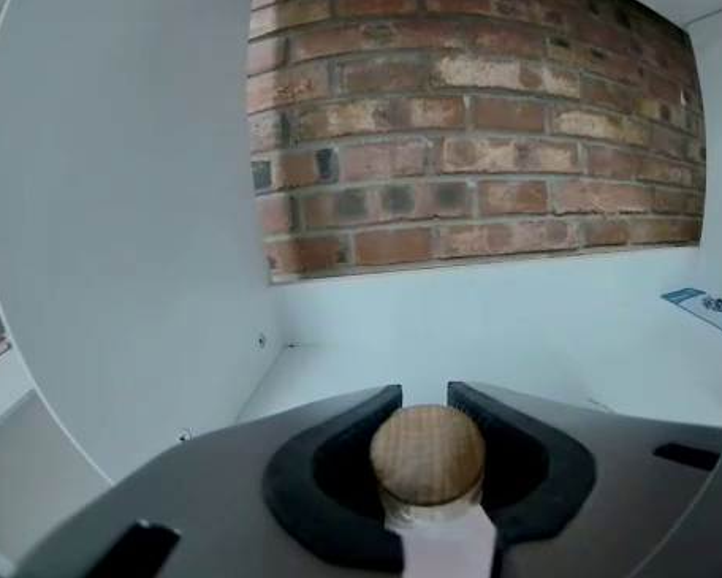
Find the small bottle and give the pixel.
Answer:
[429, 461]

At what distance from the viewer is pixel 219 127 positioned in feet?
0.613

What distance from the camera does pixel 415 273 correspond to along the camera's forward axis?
0.258 m

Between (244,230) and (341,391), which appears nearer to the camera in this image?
(341,391)

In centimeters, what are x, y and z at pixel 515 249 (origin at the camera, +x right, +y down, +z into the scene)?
(22.2, -5.7, 29.5)

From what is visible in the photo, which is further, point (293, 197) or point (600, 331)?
point (293, 197)

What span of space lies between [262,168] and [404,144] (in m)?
0.199

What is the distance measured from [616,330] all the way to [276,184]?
1.601ft

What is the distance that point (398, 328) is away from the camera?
0.278 meters

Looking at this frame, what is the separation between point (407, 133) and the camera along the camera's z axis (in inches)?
10.52

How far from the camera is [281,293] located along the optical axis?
28.4 cm

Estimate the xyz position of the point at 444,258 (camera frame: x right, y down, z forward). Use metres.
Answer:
(0.116, -0.042, 0.318)

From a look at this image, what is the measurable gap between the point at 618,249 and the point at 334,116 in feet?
1.655

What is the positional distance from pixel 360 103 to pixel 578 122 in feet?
1.055

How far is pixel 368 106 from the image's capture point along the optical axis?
262mm

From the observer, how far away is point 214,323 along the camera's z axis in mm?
195

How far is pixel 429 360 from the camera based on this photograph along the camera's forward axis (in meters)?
0.236
